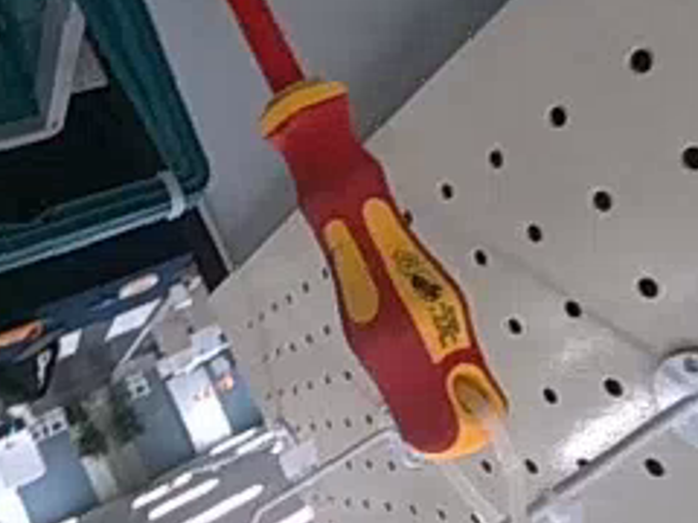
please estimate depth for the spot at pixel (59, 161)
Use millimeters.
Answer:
1228 millimeters.
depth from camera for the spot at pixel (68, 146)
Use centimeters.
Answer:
About 123.9 centimeters.
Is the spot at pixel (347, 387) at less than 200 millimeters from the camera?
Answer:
No.
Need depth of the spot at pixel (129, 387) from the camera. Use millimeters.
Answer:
I'd estimate 3825 millimeters.
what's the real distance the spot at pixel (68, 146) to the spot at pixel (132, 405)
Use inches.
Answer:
Straight line: 113.0 inches.
